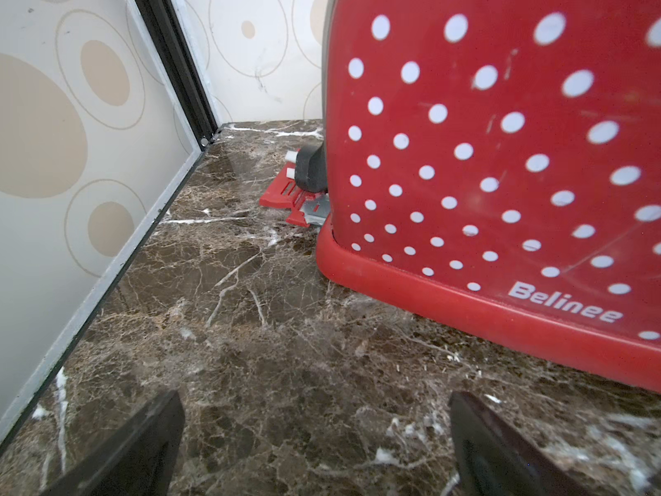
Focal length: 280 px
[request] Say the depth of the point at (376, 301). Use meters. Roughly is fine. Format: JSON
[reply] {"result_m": 0.21}
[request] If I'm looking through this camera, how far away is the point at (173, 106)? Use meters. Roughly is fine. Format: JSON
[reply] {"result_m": 0.39}
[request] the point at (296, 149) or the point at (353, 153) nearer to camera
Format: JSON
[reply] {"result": "point at (353, 153)"}
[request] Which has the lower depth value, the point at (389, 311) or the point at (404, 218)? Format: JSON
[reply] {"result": "point at (404, 218)"}
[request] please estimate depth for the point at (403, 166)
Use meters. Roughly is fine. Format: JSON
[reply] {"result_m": 0.13}
